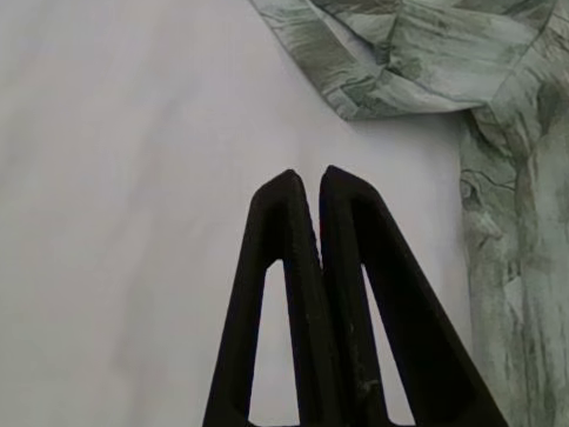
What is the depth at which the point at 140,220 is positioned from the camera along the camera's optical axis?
1.023 feet

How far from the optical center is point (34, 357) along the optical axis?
28.3cm

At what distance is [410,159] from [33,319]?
16.7cm

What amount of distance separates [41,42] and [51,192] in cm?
8.7

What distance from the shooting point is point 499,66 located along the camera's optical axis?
327mm

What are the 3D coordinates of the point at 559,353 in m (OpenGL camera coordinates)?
(0.095, -0.049, -0.265)

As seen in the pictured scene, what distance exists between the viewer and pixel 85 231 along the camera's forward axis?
0.309 meters

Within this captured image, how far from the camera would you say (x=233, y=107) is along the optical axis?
341mm

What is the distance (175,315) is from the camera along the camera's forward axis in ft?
0.951

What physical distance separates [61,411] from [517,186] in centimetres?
19.5

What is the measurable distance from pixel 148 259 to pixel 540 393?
153 millimetres

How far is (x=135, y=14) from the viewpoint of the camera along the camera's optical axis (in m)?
0.371

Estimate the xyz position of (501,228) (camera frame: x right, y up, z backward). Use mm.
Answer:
(83, -6, -297)

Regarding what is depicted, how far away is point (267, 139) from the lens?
332 millimetres

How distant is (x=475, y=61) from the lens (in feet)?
1.068

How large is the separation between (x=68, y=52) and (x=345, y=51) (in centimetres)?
13.1

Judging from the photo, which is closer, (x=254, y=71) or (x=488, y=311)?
(x=488, y=311)

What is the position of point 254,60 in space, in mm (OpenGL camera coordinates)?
(-14, 71, -357)

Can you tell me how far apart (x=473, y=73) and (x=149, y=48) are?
149mm
